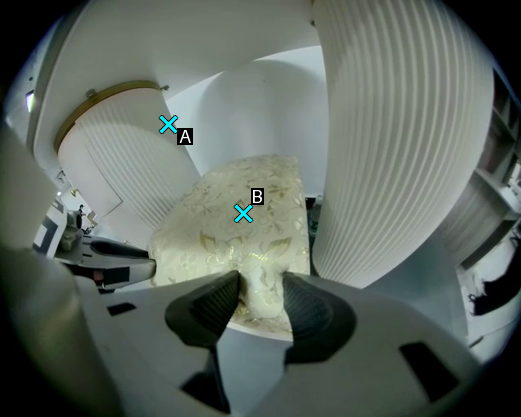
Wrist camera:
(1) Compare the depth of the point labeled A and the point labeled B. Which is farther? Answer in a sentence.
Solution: The point labeled A is further away.
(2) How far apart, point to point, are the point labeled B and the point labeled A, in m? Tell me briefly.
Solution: About 0.359 m.
